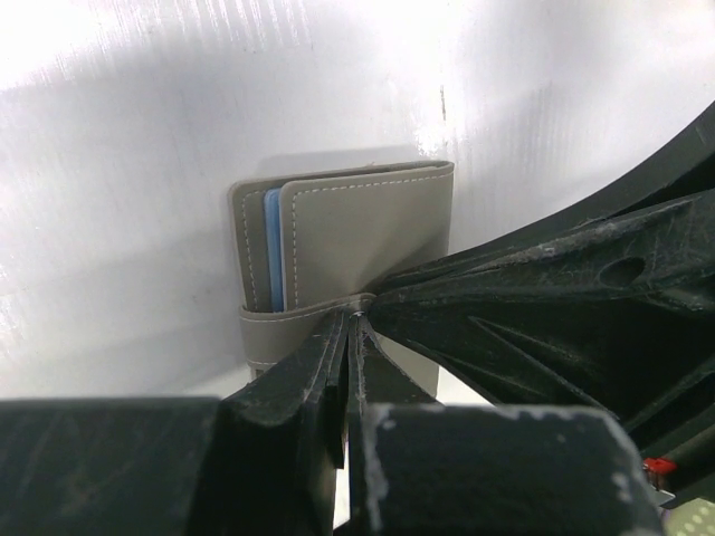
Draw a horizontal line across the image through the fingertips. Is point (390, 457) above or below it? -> below
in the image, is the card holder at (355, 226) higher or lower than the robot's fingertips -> higher
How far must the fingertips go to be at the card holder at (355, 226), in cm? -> around 3.1 centimeters
